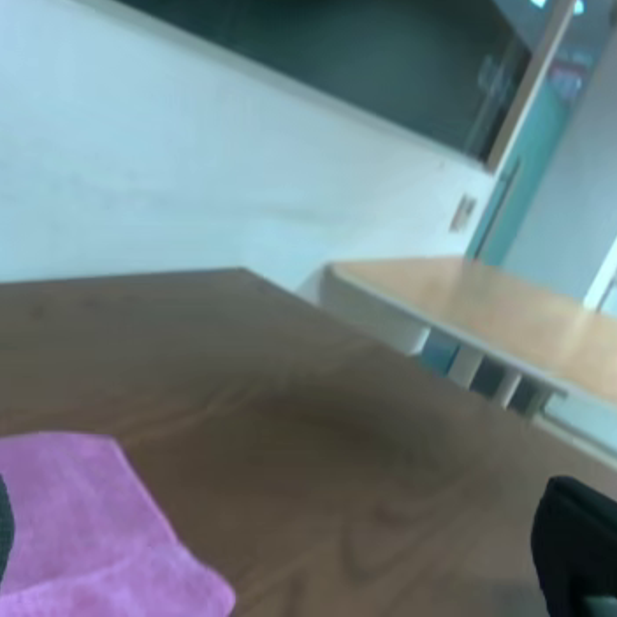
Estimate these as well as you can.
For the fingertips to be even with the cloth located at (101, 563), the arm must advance 197 mm.
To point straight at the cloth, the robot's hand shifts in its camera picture down.
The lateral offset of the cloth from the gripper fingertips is 113 mm to the left.
